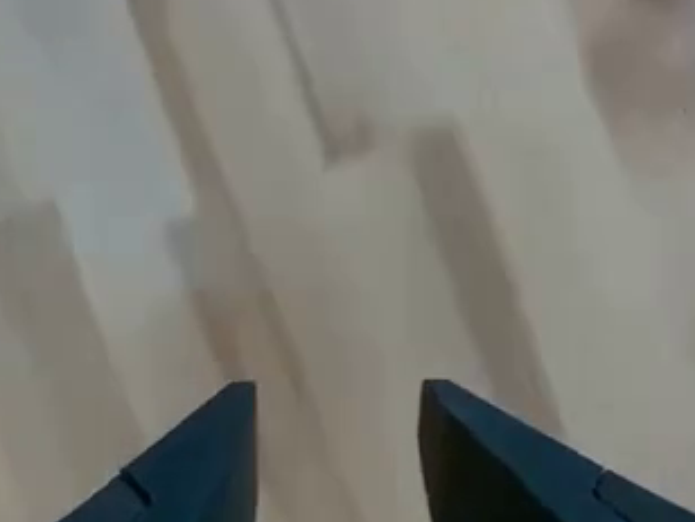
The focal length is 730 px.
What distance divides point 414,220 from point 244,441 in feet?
0.53

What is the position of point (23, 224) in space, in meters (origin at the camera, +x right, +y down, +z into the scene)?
(-0.106, -0.012, 0.232)

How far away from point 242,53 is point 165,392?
0.11 metres

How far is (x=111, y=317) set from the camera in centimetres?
23.4

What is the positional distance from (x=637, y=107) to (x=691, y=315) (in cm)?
7.0

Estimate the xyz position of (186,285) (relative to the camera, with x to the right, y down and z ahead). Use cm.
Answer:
(-5.3, 0.8, 23.6)

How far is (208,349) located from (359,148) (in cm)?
8.1

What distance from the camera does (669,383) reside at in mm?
247

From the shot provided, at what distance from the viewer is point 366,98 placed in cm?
24.2

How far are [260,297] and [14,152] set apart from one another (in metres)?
0.09

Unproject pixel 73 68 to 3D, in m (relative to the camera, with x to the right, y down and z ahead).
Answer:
(-0.089, -0.062, 0.235)

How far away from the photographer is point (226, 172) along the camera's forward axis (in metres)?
0.24

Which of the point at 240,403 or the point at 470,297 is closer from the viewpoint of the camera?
the point at 240,403

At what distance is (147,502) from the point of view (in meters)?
0.07

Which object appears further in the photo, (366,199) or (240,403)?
(366,199)

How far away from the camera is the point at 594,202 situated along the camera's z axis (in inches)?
9.71

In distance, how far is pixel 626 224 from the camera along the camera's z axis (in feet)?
0.81

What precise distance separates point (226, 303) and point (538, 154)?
11.2cm

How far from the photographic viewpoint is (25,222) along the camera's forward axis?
232 mm

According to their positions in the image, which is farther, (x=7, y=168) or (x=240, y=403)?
(x=7, y=168)

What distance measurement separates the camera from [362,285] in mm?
240
